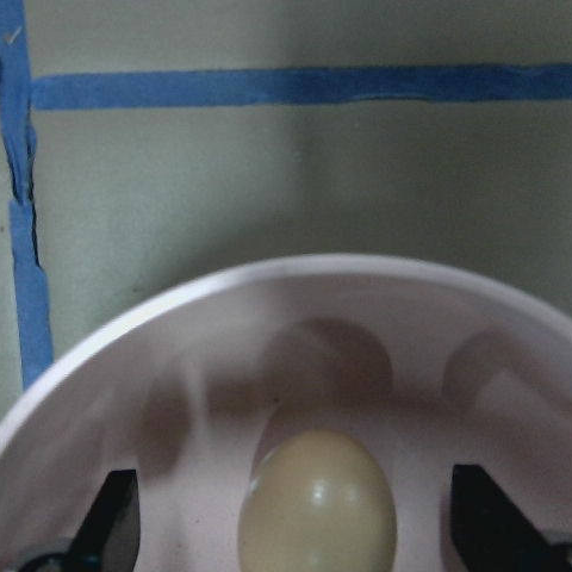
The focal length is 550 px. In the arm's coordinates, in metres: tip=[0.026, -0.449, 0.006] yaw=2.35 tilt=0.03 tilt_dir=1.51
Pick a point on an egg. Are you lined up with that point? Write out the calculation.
Egg: at (318, 513)
Spot straight below the gripper: (291, 486)
Error right in the picture ≈ 0.005 m
Error up in the picture ≈ 0.004 m
Picture right, in the arm's axes = (cos(yaw), sin(yaw)) = (cos(2.35), sin(2.35)) = (-0.703, 0.711)
Picture up, in the arm's axes = (-sin(yaw), cos(yaw)) = (-0.711, -0.703)
Move = error right * picture right + error up * picture up = 0.005 * (-0.703, 0.711) + 0.004 * (-0.711, -0.703) = (-0.006, 0.001) m
Goal = tip + move = (0.026, -0.449) + (-0.006, 0.001) = (0.020, -0.448) m
Length of the move = sqrt((-0.006)^2 + 0.001^2) = 0.006 m
Lined up (within 0.02 m)? 0.006 < 0.02, so yes
